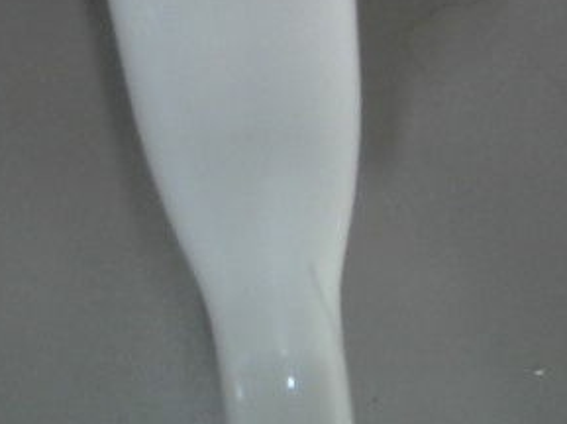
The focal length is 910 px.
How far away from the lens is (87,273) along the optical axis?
0.734ft

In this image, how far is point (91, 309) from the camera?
229 millimetres

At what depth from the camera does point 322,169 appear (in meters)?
0.19

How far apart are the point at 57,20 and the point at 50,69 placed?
0.01 metres

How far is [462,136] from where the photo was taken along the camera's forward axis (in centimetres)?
21.6

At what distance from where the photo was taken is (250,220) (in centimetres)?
18.7

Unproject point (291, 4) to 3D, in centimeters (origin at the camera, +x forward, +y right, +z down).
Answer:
(17.2, 0.2, -4.0)

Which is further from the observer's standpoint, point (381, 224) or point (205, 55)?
point (381, 224)

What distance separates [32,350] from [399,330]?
0.310 ft

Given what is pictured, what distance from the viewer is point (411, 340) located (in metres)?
0.24

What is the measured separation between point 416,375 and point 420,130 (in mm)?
72

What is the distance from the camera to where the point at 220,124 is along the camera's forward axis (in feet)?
0.59

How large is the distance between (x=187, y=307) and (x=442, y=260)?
0.07 m

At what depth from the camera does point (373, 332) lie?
0.24 m

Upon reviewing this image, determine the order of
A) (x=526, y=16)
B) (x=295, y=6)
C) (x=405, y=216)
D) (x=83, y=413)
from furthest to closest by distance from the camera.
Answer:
(x=83, y=413) → (x=405, y=216) → (x=526, y=16) → (x=295, y=6)

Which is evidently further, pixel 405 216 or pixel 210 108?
pixel 405 216

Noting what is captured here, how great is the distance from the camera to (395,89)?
0.681 feet

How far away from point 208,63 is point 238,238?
0.122 feet

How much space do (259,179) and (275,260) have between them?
1.8 cm

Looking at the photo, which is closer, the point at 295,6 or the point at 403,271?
the point at 295,6

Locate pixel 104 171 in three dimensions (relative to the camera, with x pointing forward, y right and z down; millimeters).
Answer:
(210, -42, -9)

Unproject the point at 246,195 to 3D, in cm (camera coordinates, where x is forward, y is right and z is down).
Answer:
(18.5, -0.8, -0.3)

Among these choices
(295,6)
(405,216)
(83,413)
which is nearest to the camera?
(295,6)
